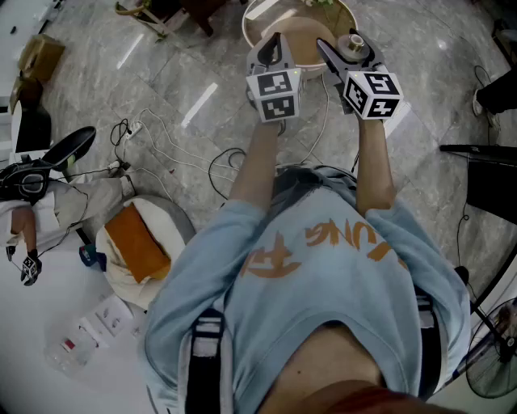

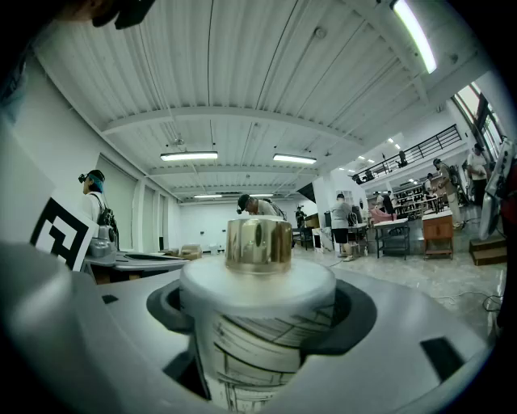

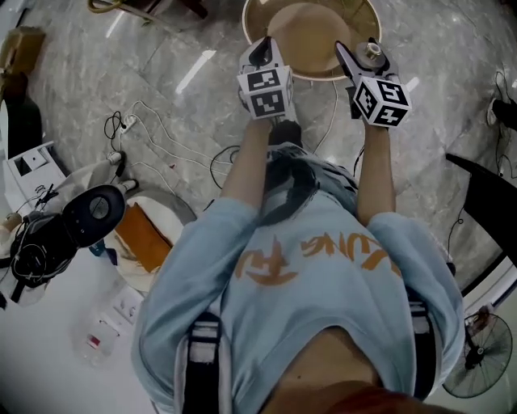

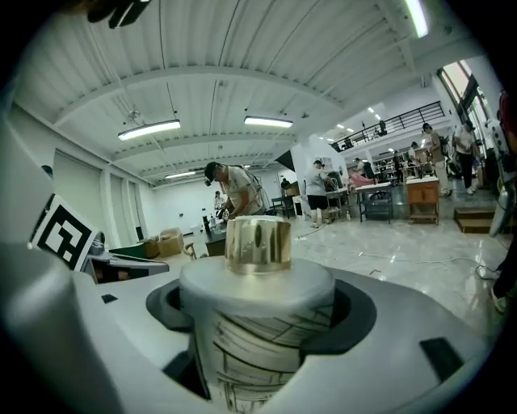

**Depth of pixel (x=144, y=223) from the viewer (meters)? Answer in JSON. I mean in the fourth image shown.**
{"result_m": 3.45}

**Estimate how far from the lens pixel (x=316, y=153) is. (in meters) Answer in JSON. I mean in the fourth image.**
{"result_m": 3.77}

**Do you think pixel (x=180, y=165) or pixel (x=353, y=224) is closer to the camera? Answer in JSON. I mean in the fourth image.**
{"result": "pixel (x=353, y=224)"}

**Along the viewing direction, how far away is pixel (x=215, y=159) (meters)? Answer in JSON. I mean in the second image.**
{"result_m": 2.91}

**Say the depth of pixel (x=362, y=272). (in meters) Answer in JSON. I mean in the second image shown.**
{"result_m": 1.62}

